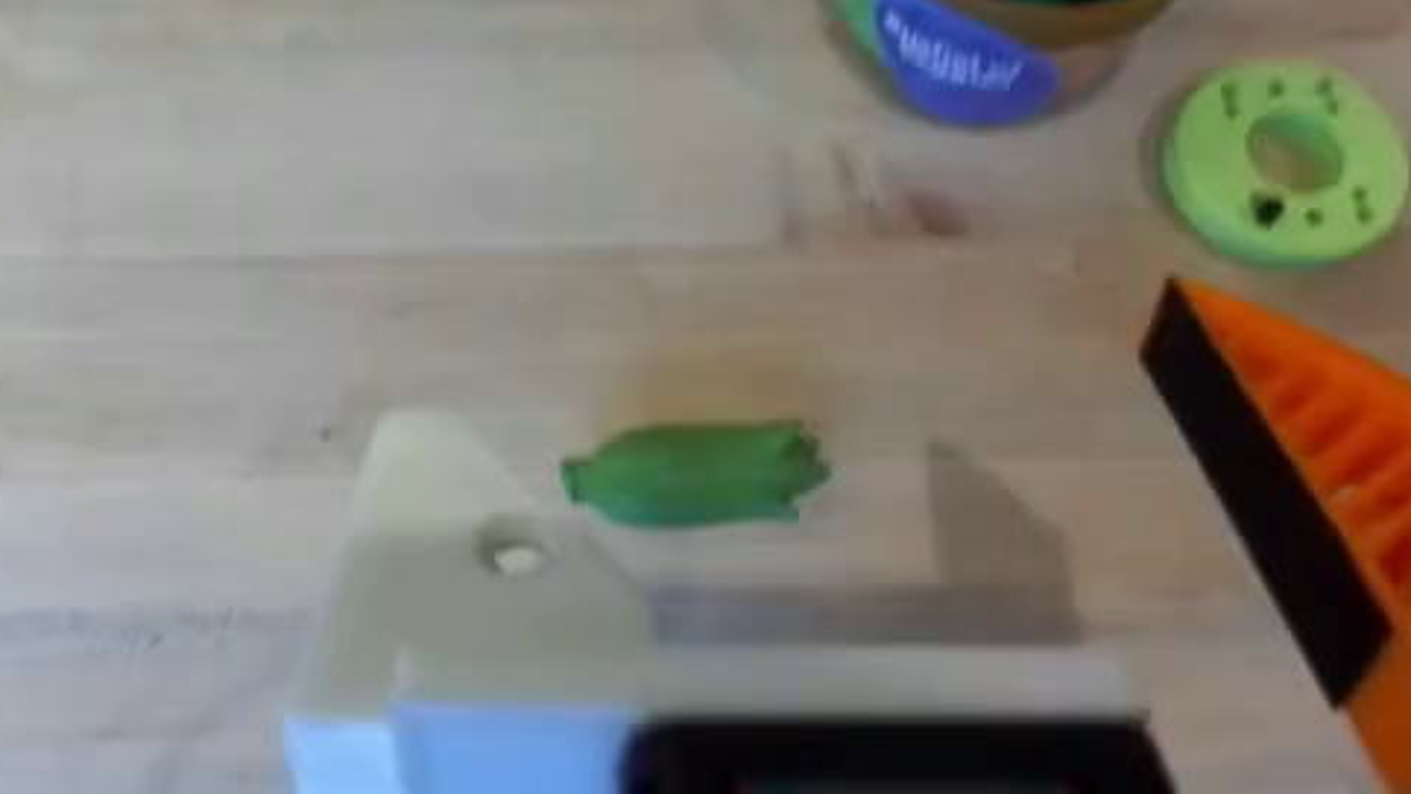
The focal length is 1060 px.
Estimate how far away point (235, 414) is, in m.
0.408
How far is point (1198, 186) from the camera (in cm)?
41.2
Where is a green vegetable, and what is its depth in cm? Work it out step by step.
Pixel: (695, 476)
Endpoints: (563, 478), (829, 470)
Size in the image = √((829 - 563)² + (478 - 470)²) = 266 px
Actual size ≈ 9.3 cm
Distance from the camera = focal length · actual size / size in the image = 1060 · 9.3 / 266 = 37.1 cm
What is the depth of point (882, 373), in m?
0.408
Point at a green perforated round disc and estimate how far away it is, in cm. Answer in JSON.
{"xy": [1289, 165], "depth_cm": 43.1}
